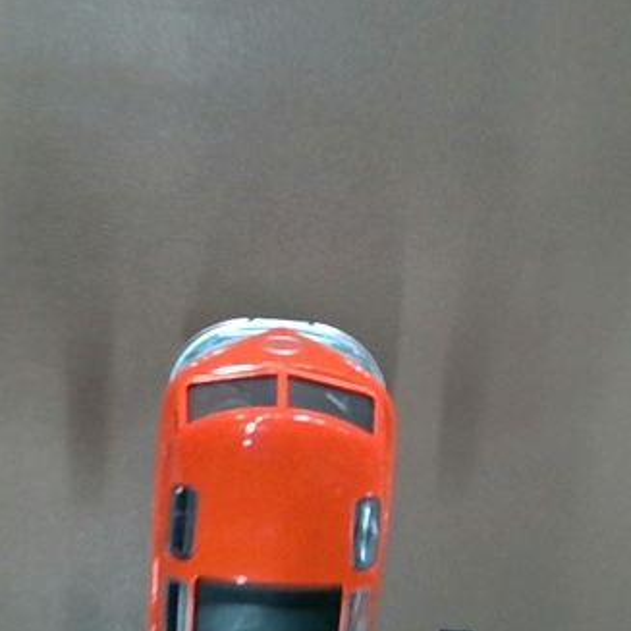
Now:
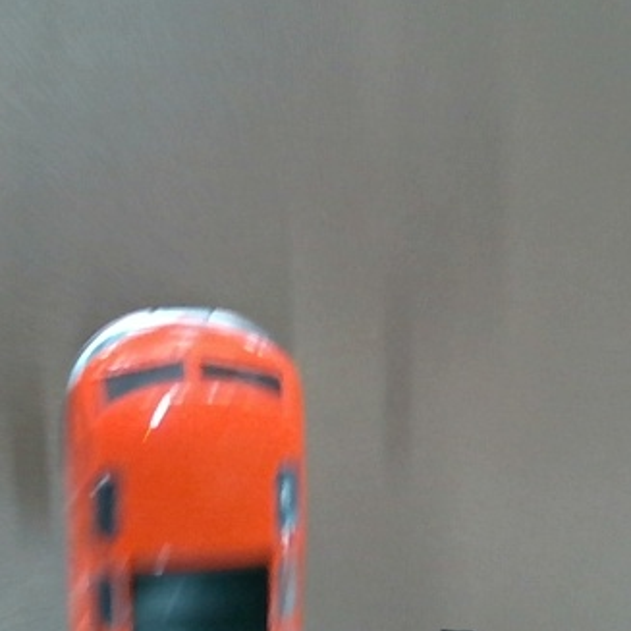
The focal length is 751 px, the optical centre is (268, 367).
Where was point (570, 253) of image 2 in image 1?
out of view
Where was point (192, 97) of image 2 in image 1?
hidden
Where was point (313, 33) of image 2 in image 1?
[448, 514]
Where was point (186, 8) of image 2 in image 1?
hidden
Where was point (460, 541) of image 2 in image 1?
out of view
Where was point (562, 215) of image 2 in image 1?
out of view
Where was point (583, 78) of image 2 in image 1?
out of view
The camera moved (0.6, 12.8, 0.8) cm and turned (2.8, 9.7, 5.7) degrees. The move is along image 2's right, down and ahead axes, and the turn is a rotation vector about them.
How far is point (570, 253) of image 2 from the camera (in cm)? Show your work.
Match in image 1: out of view, so can't triangulate
Estimated depth ≈ 20.9 cm
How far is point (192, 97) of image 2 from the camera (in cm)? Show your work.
Match in image 1: hidden, so can't triangulate
Estimated depth ≈ 18.4 cm
